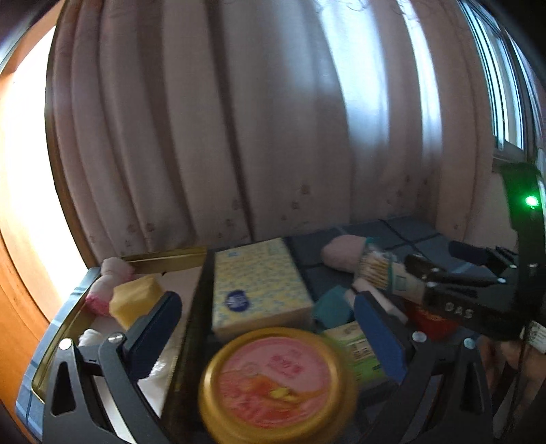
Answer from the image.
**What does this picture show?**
It shows a cluttered table by a curtained window, with containers and soft items on it and black gripper equipment in view.

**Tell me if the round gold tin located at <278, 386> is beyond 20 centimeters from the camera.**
No.

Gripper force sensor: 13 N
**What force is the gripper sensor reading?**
The gripper force sensor reads 13 N.

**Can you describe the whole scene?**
A dark table stands in front of long, pale curtains, with a gold-rimmed tray of soft-looking pink, yellow and white items on the left. A round gold container with a pink top, a yellow box and a cluster of small colourful items fill the middle. Black gripper fingers reach in from below, and another black device with a green light is on the right.

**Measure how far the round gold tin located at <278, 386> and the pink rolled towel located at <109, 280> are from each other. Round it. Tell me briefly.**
roughly 27 centimeters

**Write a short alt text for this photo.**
Black gripper fingers over a table of colourful items in front of closed curtains.

